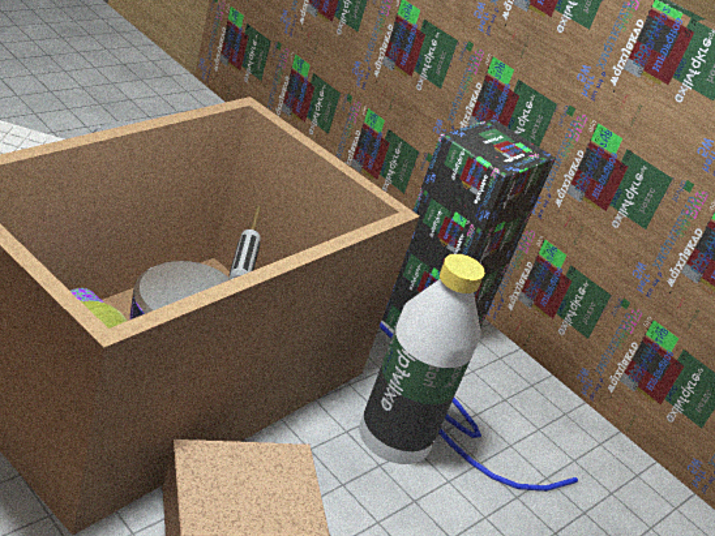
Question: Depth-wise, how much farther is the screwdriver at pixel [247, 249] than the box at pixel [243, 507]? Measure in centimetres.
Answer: 13.8 cm behind.

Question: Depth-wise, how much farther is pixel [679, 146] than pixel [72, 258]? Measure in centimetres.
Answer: 25.6 cm behind.

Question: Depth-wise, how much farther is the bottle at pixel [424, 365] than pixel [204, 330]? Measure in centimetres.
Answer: 10.2 cm behind.

